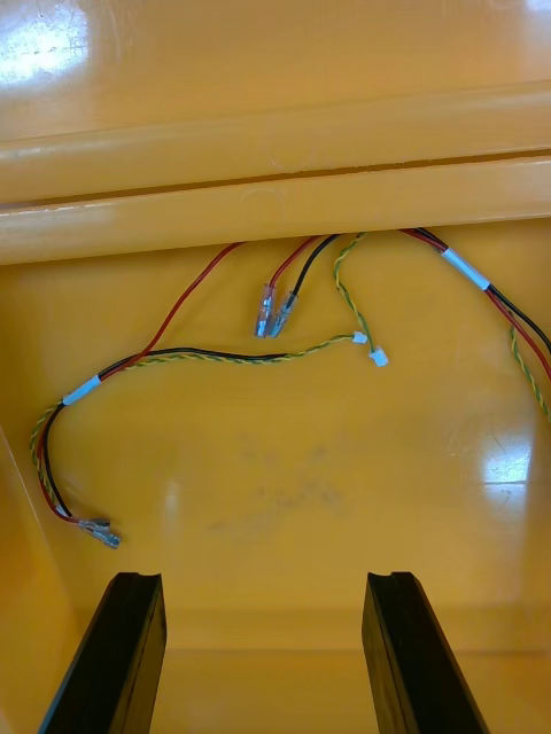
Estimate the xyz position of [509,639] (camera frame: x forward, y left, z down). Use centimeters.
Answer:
(27.6, -15.0, 16.9)

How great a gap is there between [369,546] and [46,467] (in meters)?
0.181

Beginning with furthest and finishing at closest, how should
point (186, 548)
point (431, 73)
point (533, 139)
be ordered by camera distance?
point (186, 548), point (431, 73), point (533, 139)

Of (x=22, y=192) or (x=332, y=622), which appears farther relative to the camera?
(x=332, y=622)

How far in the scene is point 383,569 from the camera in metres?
0.258

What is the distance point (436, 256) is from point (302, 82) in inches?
3.31

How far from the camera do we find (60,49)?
0.533 ft

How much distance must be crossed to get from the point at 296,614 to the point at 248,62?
0.287 m

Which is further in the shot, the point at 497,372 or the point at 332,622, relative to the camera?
the point at 332,622

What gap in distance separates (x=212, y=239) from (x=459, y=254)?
11.1cm

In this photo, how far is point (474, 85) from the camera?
0.523ft

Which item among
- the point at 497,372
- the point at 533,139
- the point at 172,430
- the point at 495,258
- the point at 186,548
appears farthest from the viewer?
the point at 186,548

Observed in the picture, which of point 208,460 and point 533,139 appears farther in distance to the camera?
point 208,460

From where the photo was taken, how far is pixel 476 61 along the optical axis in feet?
0.514

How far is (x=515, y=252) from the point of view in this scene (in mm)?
182

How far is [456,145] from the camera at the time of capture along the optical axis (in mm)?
111

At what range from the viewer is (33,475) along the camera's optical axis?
24.5cm

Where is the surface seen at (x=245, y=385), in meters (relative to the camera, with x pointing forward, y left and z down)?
(0.214, 0.010, 0.009)

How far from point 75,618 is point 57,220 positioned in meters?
0.273

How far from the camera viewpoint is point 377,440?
223 millimetres

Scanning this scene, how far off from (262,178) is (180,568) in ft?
0.754

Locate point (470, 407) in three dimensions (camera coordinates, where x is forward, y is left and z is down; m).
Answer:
(0.212, -0.096, 0.019)

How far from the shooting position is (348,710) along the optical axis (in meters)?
0.265
